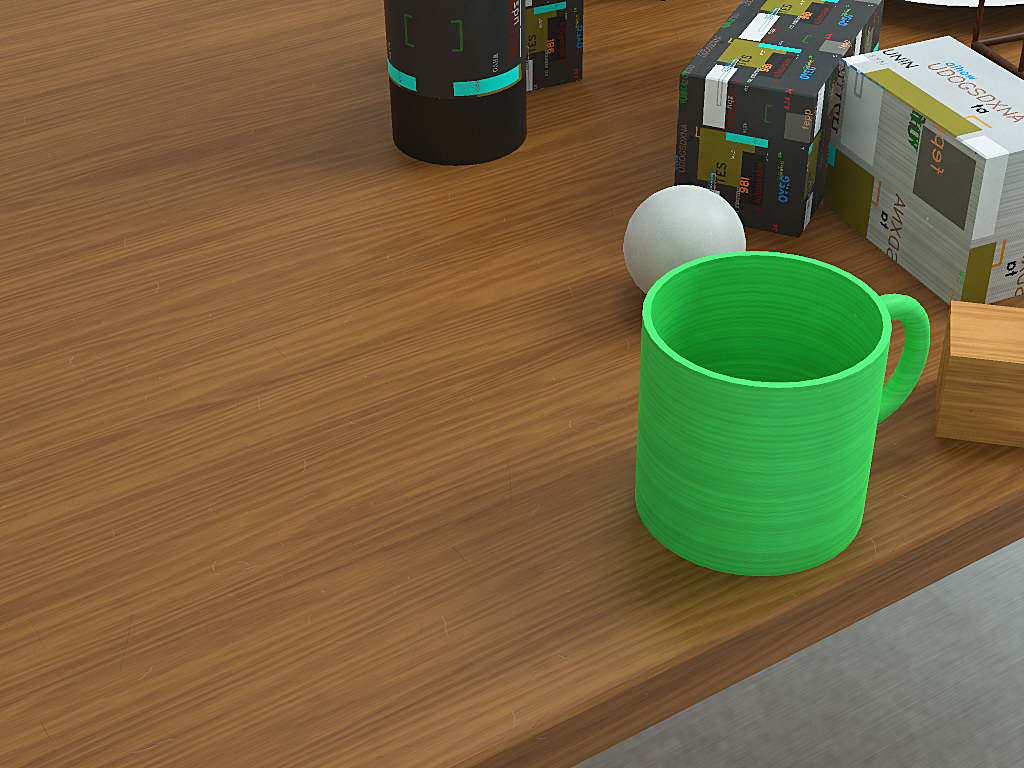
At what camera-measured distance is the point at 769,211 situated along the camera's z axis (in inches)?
31.03

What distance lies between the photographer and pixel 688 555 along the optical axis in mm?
597

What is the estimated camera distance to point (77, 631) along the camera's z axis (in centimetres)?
57.2

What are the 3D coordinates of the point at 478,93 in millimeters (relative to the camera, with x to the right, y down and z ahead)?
(-18, -155, 834)

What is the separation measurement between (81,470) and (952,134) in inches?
16.05

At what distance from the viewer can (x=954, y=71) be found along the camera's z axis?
2.478 feet

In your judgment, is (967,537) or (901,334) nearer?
(967,537)

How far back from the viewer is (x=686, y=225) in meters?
0.703

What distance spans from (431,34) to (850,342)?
1.041 ft

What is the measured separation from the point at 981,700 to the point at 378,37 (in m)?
0.837

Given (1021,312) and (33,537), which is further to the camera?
(1021,312)

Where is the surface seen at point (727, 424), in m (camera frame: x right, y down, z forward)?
(0.076, 0.014, 0.552)

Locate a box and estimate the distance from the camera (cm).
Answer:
(769,106), 75.6 cm

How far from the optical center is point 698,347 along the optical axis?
630 millimetres

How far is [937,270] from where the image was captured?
2.423 ft

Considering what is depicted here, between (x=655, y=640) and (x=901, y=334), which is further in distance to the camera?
(x=901, y=334)

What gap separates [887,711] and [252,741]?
3.274 ft

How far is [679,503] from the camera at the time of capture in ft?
1.923
